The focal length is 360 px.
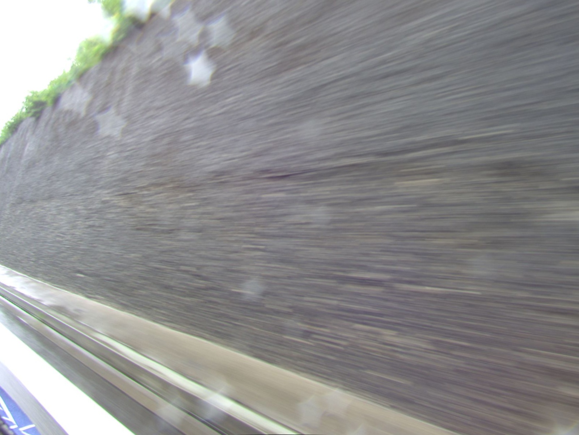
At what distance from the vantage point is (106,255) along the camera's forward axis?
239 inches

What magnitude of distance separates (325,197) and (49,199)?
30.5 feet

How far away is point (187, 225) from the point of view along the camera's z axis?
4.91 meters

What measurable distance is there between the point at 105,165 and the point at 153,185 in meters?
2.31

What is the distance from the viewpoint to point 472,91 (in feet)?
8.99

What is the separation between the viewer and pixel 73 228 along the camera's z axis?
766 centimetres

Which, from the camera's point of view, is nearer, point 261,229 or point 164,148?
point 261,229

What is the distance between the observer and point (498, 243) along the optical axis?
2382 millimetres

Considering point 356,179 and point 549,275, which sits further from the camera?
point 356,179

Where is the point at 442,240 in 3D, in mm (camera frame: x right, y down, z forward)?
(1101, 157, 2614)

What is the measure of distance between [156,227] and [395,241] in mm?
3723

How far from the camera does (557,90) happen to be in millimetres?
2361

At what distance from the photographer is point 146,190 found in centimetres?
590

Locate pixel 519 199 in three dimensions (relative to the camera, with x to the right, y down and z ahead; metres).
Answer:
(1.52, -0.11, 2.40)

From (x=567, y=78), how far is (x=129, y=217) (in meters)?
5.78

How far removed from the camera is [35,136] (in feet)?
45.2

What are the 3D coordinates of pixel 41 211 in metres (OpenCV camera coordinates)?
(-6.97, -0.16, 10.03)

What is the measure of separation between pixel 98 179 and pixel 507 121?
7259 mm

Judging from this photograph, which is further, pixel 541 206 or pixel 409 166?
pixel 409 166

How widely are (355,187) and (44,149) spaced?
12421 mm

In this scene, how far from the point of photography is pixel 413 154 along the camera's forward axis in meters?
2.89

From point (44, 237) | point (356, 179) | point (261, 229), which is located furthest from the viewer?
point (44, 237)

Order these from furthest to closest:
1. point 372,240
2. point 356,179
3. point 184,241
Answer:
point 184,241 → point 356,179 → point 372,240
